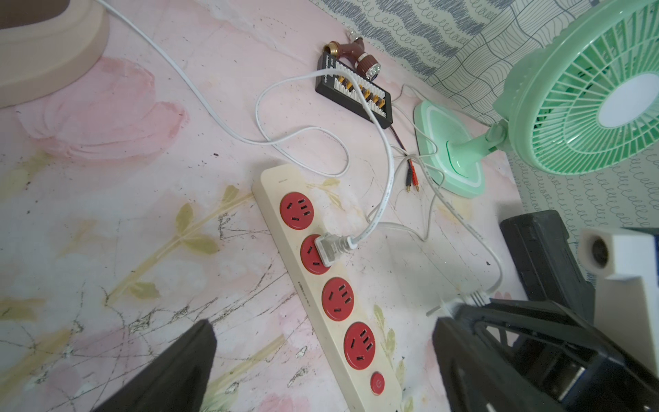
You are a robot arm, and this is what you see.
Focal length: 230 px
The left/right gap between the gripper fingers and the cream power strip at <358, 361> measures 3.0 centimetres right.
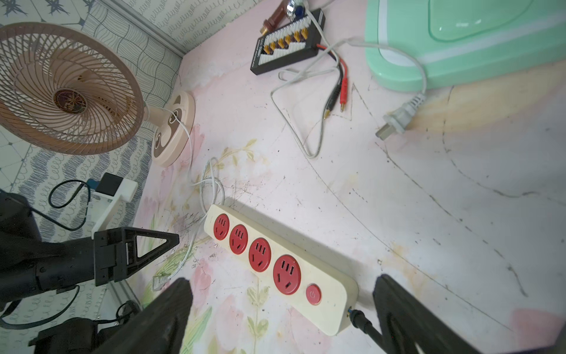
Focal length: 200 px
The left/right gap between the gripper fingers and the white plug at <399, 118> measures 11.4 centimetres right.
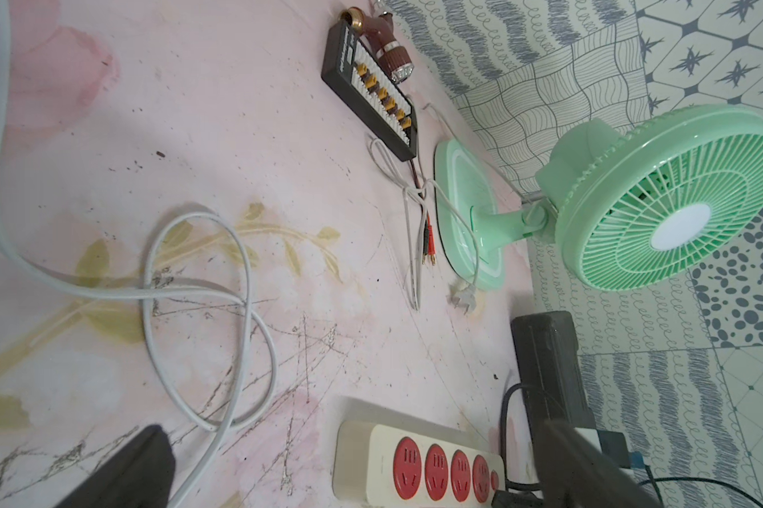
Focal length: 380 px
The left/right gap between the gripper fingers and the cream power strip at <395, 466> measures 2.8 centimetres right.
